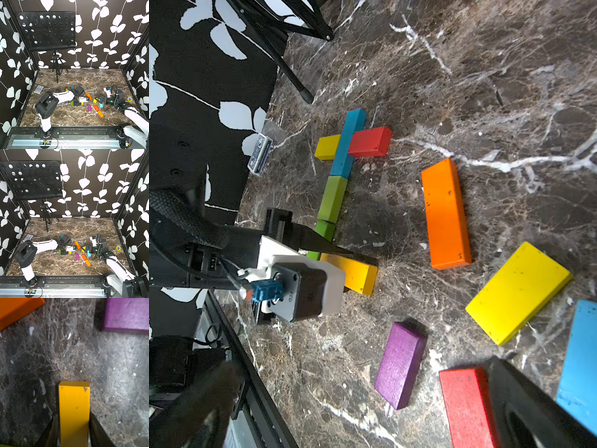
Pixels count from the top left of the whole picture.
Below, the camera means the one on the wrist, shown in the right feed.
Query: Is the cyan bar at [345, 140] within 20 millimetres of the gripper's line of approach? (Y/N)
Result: N
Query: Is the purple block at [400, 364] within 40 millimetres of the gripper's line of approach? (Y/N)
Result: N
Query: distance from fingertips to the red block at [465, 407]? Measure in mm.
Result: 119
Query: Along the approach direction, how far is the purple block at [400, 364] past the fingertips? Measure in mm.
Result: 80
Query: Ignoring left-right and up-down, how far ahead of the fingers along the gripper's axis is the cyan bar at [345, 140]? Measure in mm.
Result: 305
